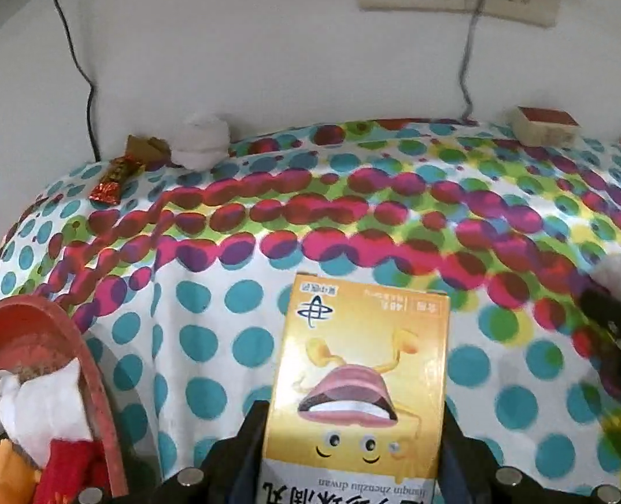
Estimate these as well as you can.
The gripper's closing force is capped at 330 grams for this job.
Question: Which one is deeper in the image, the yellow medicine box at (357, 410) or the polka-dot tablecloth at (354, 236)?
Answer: the polka-dot tablecloth

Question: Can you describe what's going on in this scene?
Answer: A gripper is positioned around a yellow box printed with a cartoon character, above a table with a colourful dotted cloth. A reddish container holding a few items sits at the left, and some small objects lie near the wall at the back. Dark cables hang down against the pale wall.

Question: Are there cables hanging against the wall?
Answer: Yes, there are.

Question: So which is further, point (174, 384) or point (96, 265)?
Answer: Point (96, 265) is deeper.

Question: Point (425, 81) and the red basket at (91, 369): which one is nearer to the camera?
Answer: The red basket at (91, 369) is nearer the lens.

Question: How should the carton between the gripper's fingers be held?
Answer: Gently by its sides, without crushing it.

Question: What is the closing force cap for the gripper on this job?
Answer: The closing force is capped at 330 grams.

